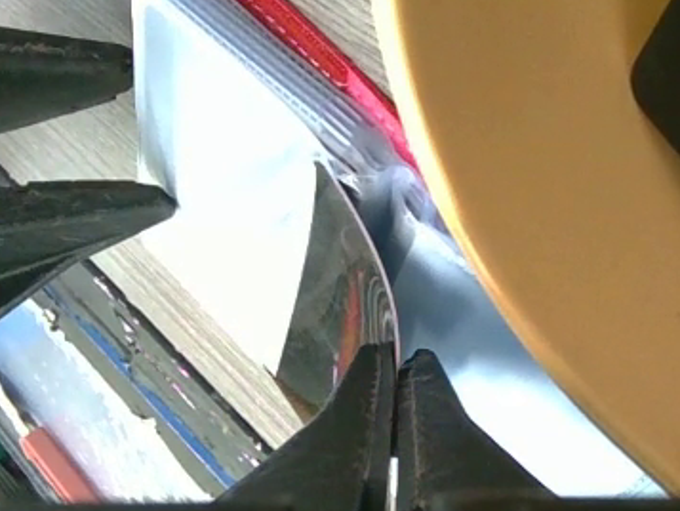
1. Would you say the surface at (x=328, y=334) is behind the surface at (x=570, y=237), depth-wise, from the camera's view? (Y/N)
Y
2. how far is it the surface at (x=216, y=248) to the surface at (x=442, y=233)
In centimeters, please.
8 centimetres
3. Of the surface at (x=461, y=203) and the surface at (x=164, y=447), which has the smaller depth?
the surface at (x=461, y=203)
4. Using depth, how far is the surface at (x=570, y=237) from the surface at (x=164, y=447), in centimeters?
38 centimetres
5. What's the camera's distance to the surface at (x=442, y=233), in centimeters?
14 centimetres
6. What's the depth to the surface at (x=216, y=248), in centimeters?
20 centimetres
